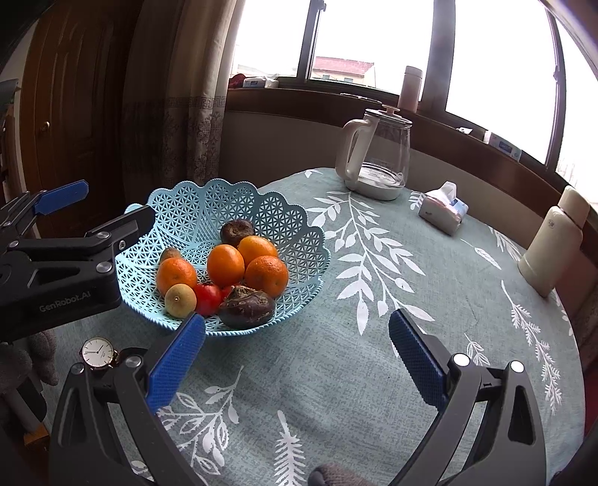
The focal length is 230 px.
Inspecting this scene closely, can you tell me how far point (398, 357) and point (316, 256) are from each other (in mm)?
131

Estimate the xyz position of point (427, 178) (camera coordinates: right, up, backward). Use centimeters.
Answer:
(41.3, 21.6, -62.5)

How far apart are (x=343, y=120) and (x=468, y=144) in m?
0.422

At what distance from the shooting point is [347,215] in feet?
1.256

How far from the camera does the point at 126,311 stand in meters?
0.171

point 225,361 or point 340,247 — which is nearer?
point 225,361

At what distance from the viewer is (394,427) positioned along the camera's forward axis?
127 millimetres

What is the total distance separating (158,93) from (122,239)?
130.8cm

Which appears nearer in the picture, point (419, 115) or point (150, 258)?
point (150, 258)

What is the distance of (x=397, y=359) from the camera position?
184 mm

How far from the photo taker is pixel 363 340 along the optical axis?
0.200 m

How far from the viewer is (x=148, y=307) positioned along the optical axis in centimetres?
15.0

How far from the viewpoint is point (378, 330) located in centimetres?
21.1

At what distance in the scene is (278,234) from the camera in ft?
0.914

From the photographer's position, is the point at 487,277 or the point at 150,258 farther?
the point at 487,277

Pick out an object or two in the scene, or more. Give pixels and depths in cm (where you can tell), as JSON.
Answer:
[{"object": "teal leaf-print tablecloth", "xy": [374, 374], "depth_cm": 16.8}, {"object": "glass kettle", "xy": [378, 153]}, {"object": "wristwatch", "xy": [98, 353]}, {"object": "tissue pack", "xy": [443, 209], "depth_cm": 39.7}, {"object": "red persimmon", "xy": [207, 298], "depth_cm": 18.1}, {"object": "light blue lattice basket", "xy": [295, 228], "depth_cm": 27.0}]

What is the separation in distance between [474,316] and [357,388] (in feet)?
0.670

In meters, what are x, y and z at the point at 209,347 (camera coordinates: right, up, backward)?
(-0.073, -0.084, -0.169)
